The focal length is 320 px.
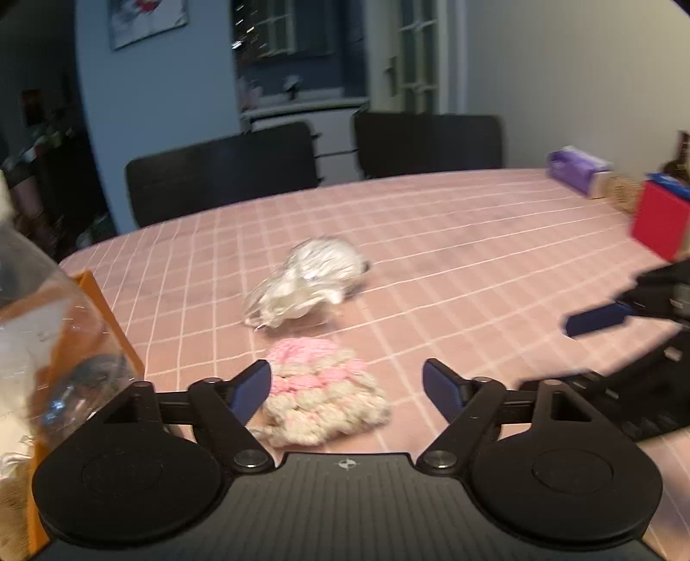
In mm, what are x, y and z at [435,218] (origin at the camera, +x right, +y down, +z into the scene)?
(137, -111, 495)

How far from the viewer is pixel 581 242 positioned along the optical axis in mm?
431

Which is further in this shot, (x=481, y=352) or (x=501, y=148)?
(x=501, y=148)

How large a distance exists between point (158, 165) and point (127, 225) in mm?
1478

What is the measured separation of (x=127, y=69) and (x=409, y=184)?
5.637ft

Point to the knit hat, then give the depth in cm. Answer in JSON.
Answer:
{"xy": [326, 391], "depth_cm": 21.8}

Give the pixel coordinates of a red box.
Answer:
(660, 220)

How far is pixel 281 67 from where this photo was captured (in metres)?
1.884

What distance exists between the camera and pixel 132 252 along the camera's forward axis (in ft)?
1.532

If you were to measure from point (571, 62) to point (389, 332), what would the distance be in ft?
2.931

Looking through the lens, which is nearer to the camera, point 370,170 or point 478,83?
point 370,170

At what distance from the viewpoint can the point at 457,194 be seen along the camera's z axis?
0.574m

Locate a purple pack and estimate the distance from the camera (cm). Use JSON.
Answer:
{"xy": [578, 168], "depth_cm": 59.3}

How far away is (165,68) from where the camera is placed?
1215 mm

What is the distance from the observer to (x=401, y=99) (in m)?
1.646

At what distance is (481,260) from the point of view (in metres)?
0.398

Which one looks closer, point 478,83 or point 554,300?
point 554,300

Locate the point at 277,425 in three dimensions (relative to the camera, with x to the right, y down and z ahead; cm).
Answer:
(-5.0, 9.5, 20.5)

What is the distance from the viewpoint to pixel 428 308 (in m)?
0.332

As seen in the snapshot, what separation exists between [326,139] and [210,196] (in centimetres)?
146.6
